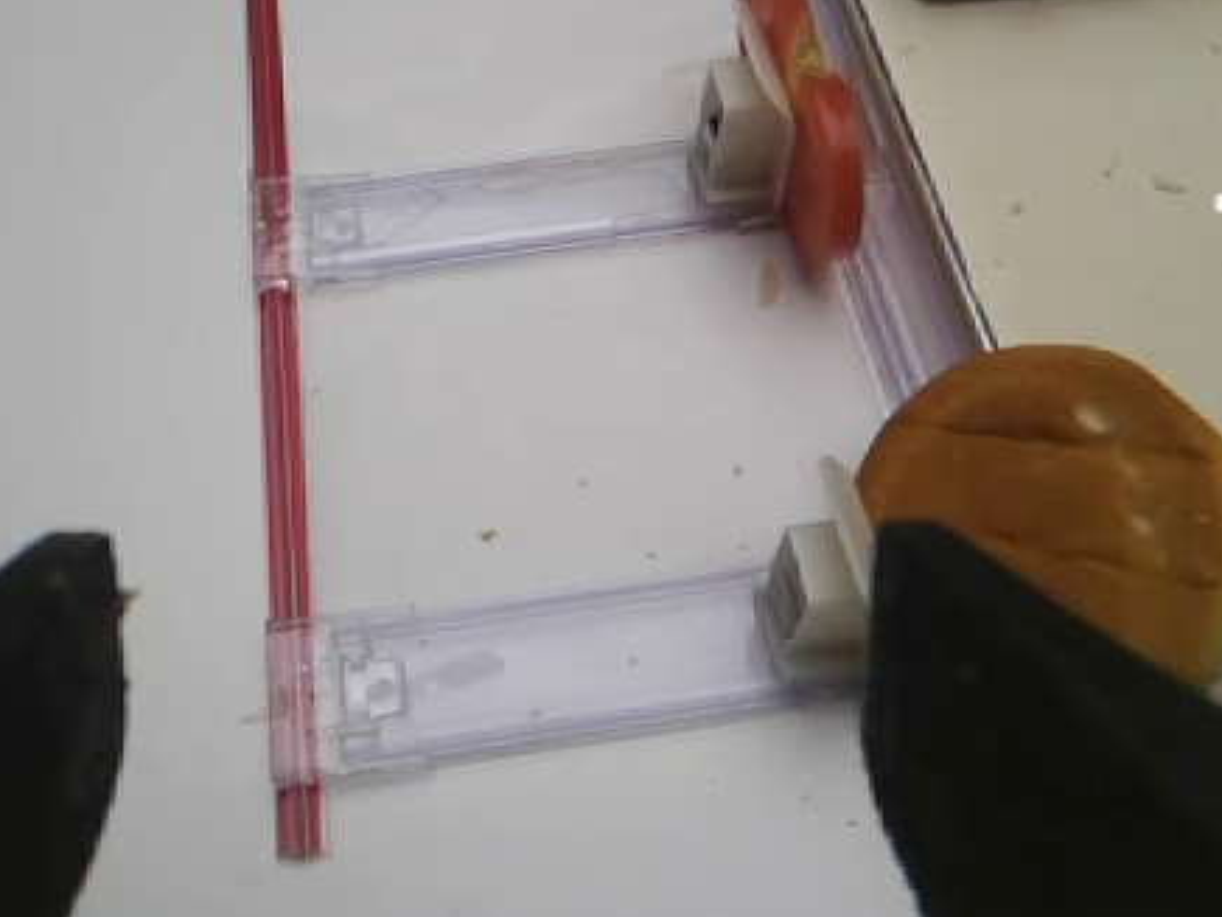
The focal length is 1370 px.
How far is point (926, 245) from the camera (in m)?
0.380
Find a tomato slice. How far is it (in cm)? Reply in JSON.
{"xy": [822, 203], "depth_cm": 35.3}
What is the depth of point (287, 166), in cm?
42.2
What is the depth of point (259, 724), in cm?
32.8
